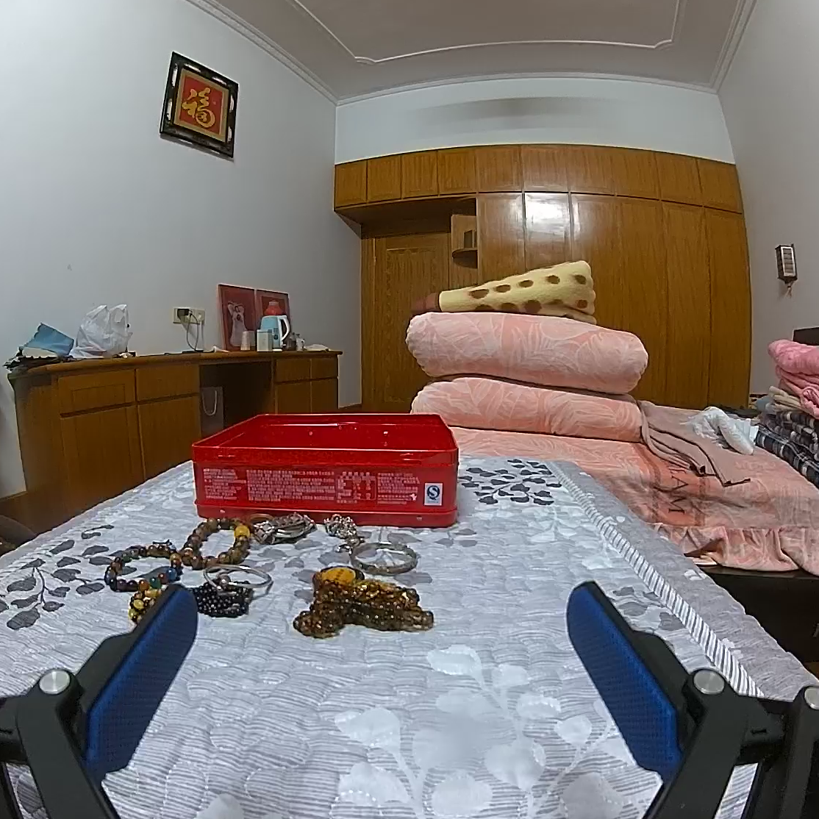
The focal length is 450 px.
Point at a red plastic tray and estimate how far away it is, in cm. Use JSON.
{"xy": [374, 468], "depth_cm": 38.2}
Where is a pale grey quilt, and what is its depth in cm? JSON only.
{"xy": [452, 777], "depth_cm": 13.4}
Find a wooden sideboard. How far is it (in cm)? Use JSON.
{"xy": [101, 426], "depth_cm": 149.7}
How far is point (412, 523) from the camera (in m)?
0.391
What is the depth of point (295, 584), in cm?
28.6
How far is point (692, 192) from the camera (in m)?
2.457
